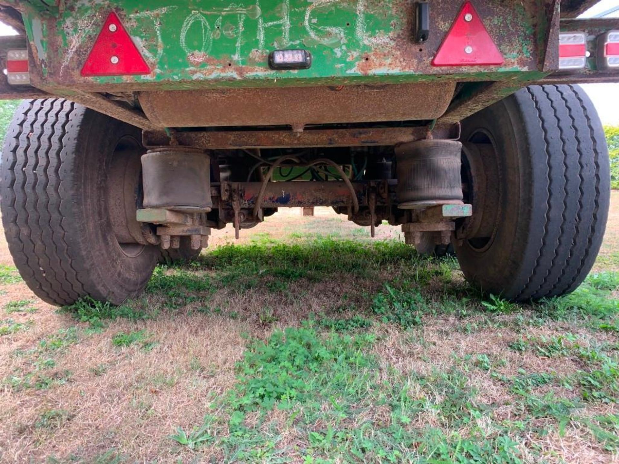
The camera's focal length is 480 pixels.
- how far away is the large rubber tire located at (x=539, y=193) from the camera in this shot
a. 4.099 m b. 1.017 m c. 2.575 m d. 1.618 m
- d
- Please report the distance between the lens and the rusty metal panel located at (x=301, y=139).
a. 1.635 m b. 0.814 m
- a
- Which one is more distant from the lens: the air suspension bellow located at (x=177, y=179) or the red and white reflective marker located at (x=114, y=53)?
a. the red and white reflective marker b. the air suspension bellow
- b
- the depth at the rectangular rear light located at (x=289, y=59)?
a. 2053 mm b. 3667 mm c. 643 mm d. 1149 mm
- d
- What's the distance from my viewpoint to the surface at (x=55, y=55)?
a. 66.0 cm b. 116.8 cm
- b
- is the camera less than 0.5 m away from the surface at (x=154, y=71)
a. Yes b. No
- b
